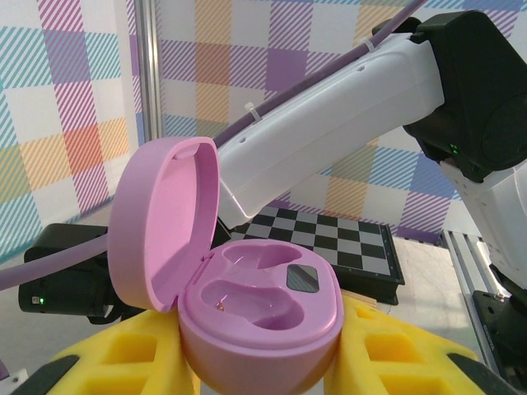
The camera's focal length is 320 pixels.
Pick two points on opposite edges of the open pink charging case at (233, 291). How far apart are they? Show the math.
Physical size ~ 5.8 cm
Opposite edges: (123, 174), (317, 380)
Size in the image = sqrt((317 - 123)**2 + (380 - 174)**2) = 283 px
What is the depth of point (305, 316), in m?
0.07
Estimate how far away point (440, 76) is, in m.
0.21
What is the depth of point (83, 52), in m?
0.62
